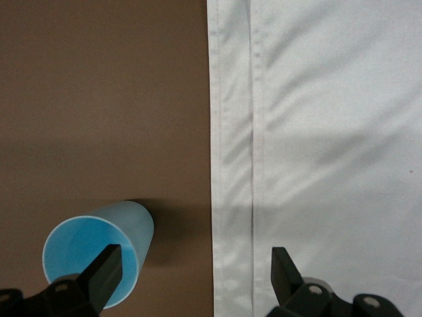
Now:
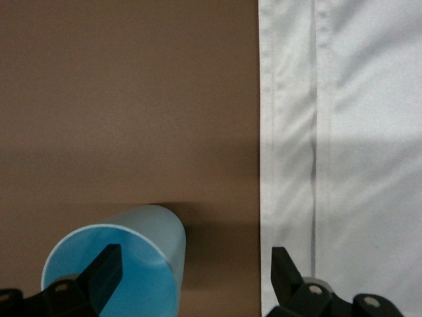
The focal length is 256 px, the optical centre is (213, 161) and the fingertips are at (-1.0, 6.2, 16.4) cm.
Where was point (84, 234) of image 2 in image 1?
[72, 224]
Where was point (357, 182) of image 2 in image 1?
[284, 184]
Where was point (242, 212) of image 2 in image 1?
[198, 205]
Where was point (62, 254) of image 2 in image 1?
[56, 240]
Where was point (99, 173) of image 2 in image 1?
[84, 172]
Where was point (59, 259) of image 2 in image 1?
[53, 243]
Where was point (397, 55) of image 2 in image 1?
[314, 87]
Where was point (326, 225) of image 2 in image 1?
[262, 217]
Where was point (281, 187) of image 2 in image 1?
[226, 187]
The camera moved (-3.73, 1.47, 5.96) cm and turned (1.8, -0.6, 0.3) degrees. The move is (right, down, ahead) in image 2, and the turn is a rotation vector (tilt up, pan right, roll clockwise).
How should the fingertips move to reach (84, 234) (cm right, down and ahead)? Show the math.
In image 1: (72, 224)
Lens distortion: small
Without the rotation = (72, 224) rotated by (-1.8, 0.6, -0.3) degrees = (75, 233)
Parallax in x = 75 - 84 = -9 px, too small to triangulate
Depth ≈ 16.3 cm
Right of the camera = (x - centre x) * depth / focal length = (84 - 213) * 16.3 / 256 = -8.2 cm
Down from the camera = (y - centre y) * depth / focal length = (234 - 161) * 16.3 / 256 = 4.6 cm
Offset = (right, down, depth) - fingertips = (-8.2, 4.6, 16.3) - (-1.0, 6.2, 16.4) = (-7.2, -1.6, -0.1) cm
Between the fingers? no
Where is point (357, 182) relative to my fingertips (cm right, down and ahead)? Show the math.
In image 1: (284, 184)
Lens distortion: small
Without the rotation = (284, 184) rotated by (-1.8, 0.6, -0.3) degrees = (287, 192)
Parallax in x = 287 - 357 = -70 px
Pixels from centre = 287 - 213 = 74 px
Depth = (focal length * move right - pixels from centre * move ahead) / parallax = (256 * (-3.73) - 74 * 5.96) / (-70) = (-954.88 - 441.04) / (-70) = -1395.92 / (-70) = 19.9 cm
Right of the camera = (x - centre x) * depth / focal length = (357 - 213) * 19.9 / 256 = 11.2 cm
Down from the camera = (y - centre y) * depth / focal length = (182 - 161) * 19.9 / 256 = 1.6 cm
Offset = (right, down, depth) - fingertips = (11.2, 1.6, 19.9) - (-1.0, 6.2, 16.4) = (12.2, -4.6, 3.5) cm
Between the fingers? no
